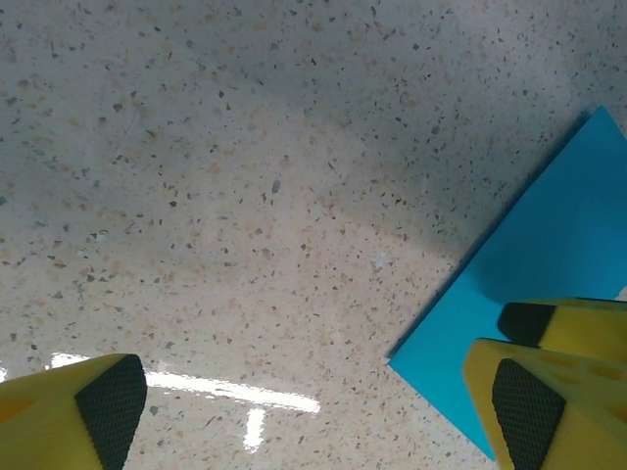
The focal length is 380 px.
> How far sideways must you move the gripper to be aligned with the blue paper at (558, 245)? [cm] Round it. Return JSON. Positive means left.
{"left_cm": -15}
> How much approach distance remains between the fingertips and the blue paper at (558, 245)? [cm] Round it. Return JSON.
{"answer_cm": 14}
